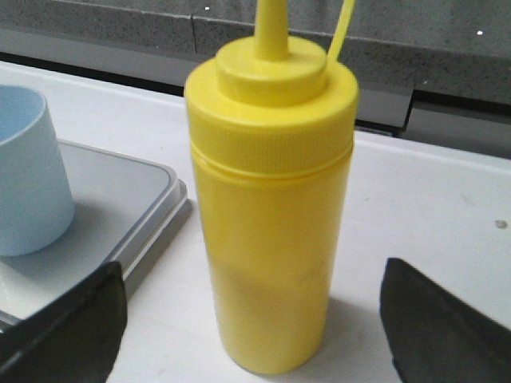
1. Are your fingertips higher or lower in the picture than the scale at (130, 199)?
Lower.
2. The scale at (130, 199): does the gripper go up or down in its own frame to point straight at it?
Down.
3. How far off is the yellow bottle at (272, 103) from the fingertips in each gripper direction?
0.1 inches to the right, then 2.0 inches up, then 1.0 inches forward.
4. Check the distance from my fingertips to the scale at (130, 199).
About 7.2 inches.
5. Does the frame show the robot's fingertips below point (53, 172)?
Yes.
